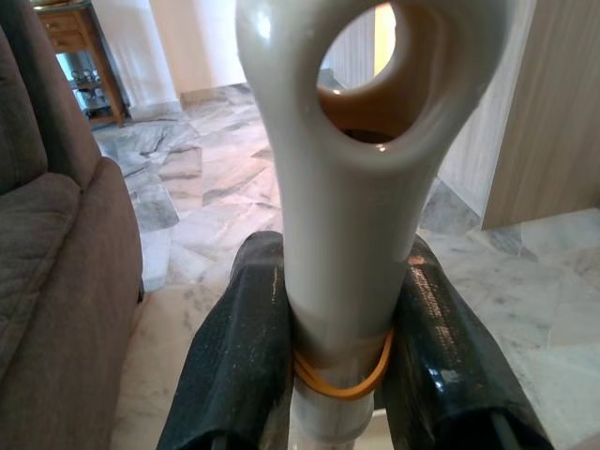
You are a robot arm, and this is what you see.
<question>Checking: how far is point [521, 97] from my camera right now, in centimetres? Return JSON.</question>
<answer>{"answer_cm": 97.7}</answer>
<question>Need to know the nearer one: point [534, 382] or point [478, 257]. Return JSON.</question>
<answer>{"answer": "point [534, 382]"}</answer>
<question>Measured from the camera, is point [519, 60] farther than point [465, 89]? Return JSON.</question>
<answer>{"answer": true}</answer>
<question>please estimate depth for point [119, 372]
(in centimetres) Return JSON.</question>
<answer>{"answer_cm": 81.3}</answer>
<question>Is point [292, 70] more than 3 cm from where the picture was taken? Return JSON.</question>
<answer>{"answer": true}</answer>
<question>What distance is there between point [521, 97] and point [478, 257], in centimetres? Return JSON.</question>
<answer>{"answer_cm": 45.9}</answer>
